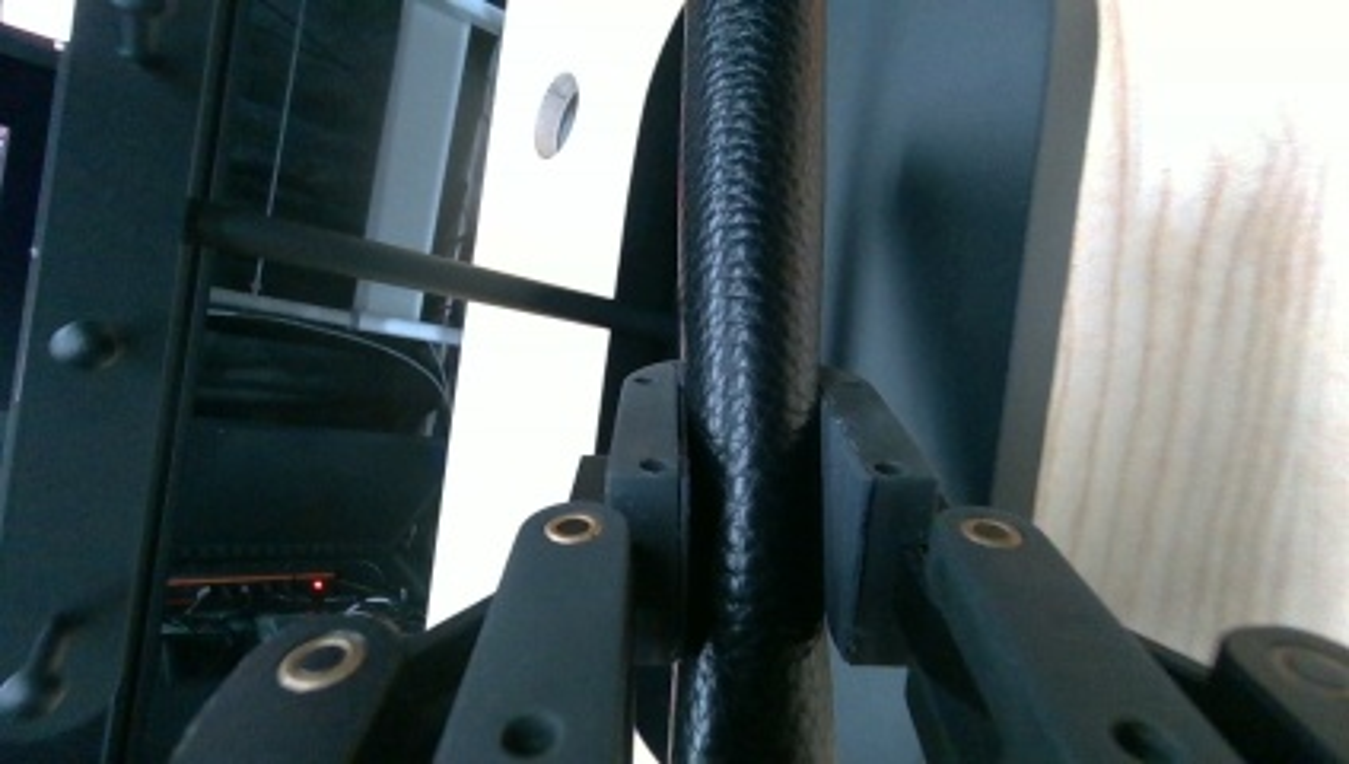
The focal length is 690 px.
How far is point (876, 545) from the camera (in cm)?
7.8
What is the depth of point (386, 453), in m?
1.56
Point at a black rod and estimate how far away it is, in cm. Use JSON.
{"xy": [752, 701], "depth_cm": 8.5}
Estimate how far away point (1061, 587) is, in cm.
6.2
